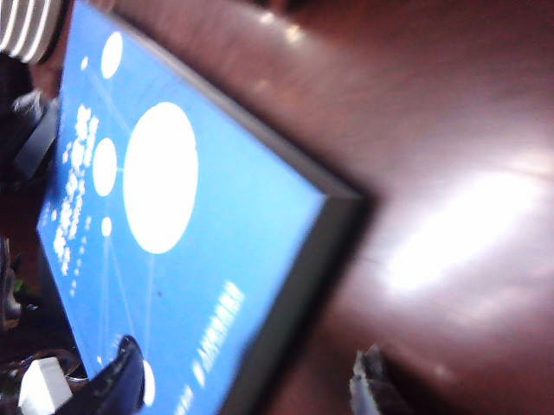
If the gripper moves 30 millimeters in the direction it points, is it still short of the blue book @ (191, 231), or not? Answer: Yes
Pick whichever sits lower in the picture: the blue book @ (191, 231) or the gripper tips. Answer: The gripper tips
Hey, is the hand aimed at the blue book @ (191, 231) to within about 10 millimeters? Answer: No
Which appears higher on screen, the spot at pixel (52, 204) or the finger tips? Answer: The spot at pixel (52, 204)
